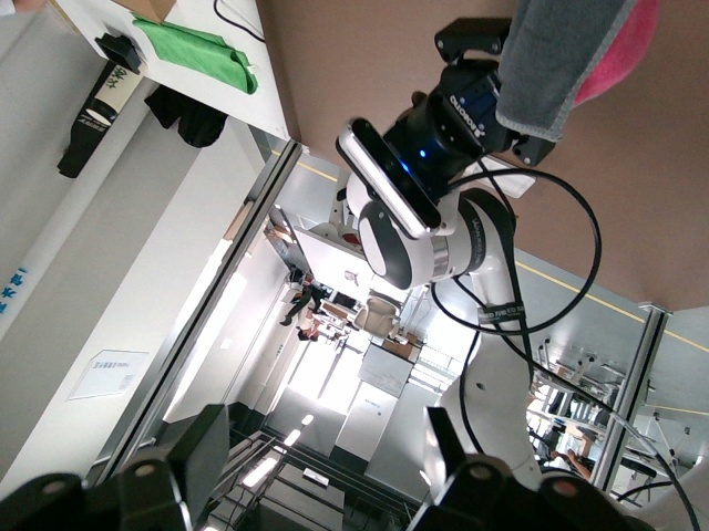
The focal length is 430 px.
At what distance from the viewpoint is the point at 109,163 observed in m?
2.361

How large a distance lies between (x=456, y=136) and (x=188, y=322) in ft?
3.281

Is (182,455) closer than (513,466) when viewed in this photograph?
Yes

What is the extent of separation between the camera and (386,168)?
0.358 meters

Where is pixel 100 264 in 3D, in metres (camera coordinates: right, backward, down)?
(-1.417, -2.346, -0.013)

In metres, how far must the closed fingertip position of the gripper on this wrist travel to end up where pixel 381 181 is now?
0.241

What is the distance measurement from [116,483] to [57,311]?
2.658 m

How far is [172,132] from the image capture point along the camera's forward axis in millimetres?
2519

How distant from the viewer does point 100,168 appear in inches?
92.23

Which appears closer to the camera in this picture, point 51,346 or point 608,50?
point 608,50

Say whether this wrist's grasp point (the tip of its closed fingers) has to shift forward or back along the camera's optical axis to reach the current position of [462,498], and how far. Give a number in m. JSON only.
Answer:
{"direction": "back", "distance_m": 0.064}

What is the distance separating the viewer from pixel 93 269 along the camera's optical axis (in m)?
2.335

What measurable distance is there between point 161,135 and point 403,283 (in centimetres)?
248.7

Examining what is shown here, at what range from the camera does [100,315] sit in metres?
2.315

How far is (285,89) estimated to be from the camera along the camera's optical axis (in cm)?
102.7

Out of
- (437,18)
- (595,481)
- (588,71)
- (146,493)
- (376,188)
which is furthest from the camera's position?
(595,481)

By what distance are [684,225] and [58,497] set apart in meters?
0.928

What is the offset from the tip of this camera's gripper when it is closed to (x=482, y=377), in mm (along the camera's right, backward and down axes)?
(171, -385, 82)

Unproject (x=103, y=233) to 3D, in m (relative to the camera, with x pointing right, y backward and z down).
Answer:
(-1.411, -2.367, -0.186)

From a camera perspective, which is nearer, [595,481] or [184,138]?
[595,481]

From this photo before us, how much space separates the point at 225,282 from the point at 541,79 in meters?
1.056

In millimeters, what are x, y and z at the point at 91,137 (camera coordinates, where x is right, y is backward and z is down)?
(-1436, -2293, -701)

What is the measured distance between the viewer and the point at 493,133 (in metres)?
0.378

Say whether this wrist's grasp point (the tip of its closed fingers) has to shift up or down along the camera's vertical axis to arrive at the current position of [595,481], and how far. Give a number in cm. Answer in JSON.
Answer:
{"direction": "down", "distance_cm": 49.6}

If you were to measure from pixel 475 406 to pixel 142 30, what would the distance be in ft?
3.823

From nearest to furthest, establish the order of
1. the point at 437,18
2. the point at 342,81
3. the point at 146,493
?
1. the point at 146,493
2. the point at 437,18
3. the point at 342,81

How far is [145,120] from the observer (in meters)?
2.476
